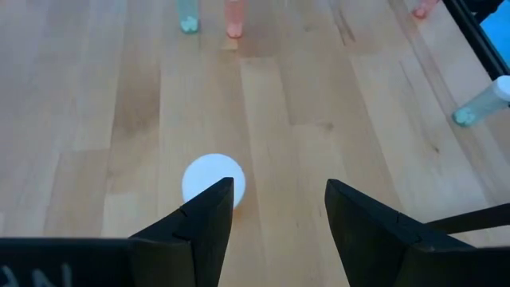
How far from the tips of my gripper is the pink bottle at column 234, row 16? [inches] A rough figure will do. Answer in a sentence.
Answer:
The gap between the jaw tips and the pink bottle at column 234, row 16 is about 10 inches.
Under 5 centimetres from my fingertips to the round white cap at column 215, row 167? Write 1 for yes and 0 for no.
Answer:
0
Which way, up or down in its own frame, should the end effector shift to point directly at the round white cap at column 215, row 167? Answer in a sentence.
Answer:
In the gripper's frame, pointing straight at the round white cap at column 215, row 167 requires the gripper to move down.
